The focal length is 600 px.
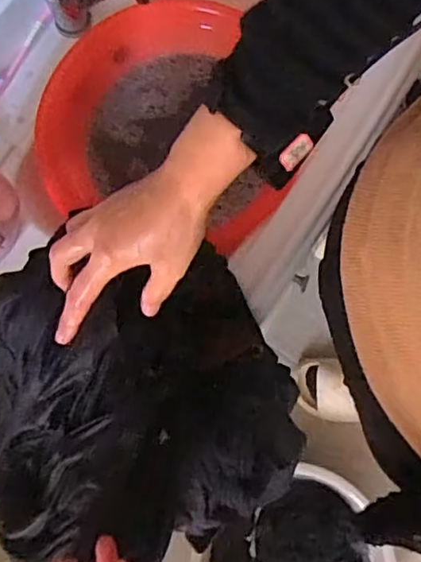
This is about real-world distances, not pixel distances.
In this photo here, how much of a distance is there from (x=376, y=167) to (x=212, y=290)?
9.80 inches

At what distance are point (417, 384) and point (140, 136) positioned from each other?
0.581m

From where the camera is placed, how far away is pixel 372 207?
16.03 inches

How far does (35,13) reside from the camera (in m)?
0.743

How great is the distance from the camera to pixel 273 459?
28.23 inches

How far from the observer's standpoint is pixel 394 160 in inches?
15.87

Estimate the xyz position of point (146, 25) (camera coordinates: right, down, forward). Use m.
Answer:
(-0.089, -0.353, 0.790)

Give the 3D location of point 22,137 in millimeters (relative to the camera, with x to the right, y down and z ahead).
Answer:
(-246, -191, 786)

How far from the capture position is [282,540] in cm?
126.2

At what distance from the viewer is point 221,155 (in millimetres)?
394

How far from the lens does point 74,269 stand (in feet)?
1.586

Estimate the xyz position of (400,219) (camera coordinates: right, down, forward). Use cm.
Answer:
(12.1, -4.0, 37.3)

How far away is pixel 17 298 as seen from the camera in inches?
21.47

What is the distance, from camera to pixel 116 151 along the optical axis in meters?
0.825

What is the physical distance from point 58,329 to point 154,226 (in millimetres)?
118

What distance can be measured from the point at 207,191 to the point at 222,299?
24.0cm

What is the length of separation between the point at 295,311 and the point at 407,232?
1.035 meters

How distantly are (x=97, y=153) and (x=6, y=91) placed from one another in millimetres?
140
